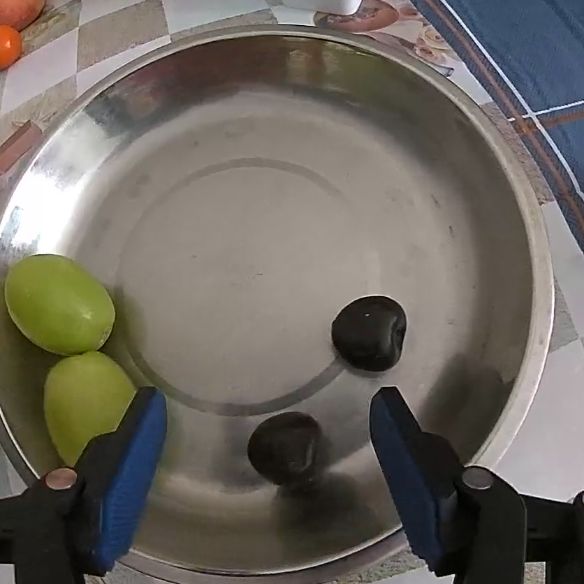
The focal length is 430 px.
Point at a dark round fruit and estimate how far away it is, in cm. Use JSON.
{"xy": [369, 330], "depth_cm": 14.1}
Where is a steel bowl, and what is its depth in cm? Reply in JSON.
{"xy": [245, 182], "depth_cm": 19.0}
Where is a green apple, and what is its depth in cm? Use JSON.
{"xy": [55, 302], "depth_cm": 15.1}
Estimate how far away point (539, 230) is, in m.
0.13
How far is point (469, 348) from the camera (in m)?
0.14
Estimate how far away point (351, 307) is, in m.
0.15
